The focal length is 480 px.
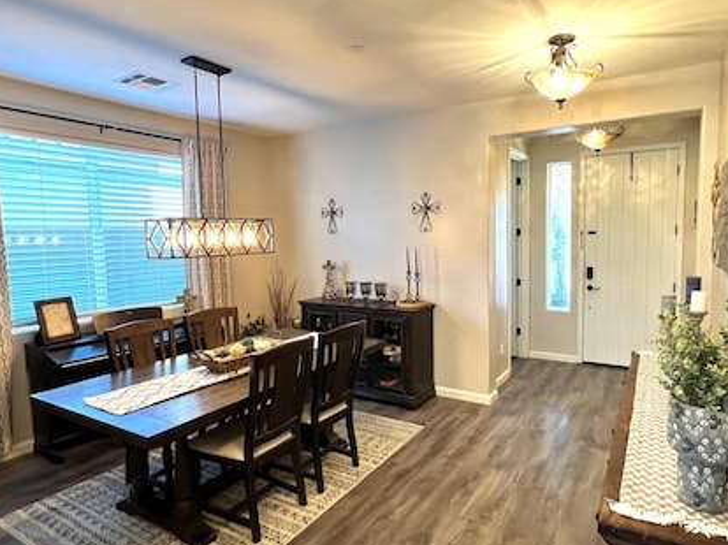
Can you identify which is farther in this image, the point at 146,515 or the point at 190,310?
the point at 190,310

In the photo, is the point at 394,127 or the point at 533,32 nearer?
the point at 533,32

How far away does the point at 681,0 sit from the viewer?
7.32 feet

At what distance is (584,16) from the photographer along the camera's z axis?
2401 mm

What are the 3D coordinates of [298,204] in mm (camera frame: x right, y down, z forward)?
(-697, -737, 5259)

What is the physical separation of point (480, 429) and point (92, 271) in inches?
133

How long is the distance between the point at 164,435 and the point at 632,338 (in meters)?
4.69

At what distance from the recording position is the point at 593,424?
12.0 feet

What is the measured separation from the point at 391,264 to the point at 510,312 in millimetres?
1405

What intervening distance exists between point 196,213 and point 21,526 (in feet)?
8.90

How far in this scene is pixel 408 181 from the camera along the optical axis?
175 inches

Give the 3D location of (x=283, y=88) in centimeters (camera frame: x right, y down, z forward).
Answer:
(-58, -136, 360)

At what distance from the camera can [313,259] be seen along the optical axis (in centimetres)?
520

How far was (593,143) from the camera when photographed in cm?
427

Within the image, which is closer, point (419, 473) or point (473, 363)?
point (419, 473)

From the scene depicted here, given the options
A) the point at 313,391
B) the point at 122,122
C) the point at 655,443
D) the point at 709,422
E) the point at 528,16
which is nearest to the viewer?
the point at 709,422

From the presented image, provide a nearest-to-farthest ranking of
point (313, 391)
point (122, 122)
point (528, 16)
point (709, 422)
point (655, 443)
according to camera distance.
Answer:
point (709, 422), point (655, 443), point (528, 16), point (313, 391), point (122, 122)

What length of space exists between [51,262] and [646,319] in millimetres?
5459

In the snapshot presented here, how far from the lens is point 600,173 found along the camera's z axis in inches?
196

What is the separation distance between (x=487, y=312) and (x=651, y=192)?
88.5 inches

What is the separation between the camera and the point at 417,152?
172 inches

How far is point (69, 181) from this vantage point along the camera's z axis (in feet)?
12.7

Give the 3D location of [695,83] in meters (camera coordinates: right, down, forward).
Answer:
(2.27, -1.29, 3.14)
